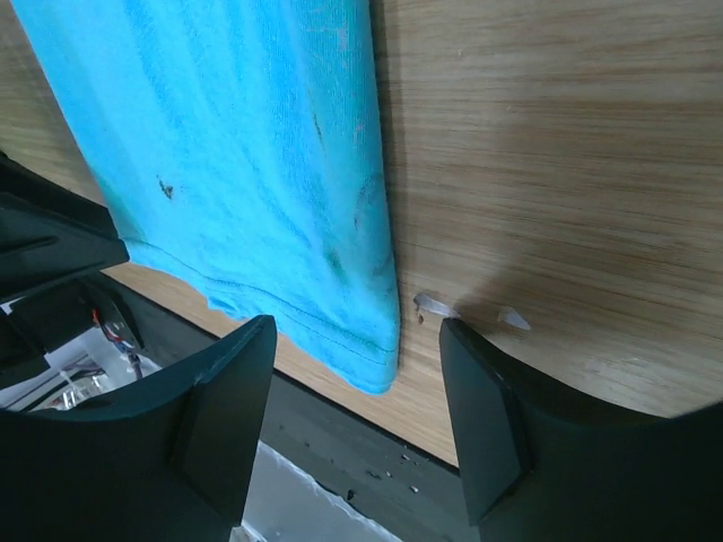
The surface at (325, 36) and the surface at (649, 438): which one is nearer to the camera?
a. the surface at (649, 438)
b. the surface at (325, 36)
a
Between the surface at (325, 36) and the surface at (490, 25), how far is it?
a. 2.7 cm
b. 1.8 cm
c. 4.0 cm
c
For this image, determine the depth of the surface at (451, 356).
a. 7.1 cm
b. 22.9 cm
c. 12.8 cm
c
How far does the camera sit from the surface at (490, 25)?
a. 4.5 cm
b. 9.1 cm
b
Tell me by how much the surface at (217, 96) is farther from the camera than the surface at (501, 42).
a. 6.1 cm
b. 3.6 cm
a
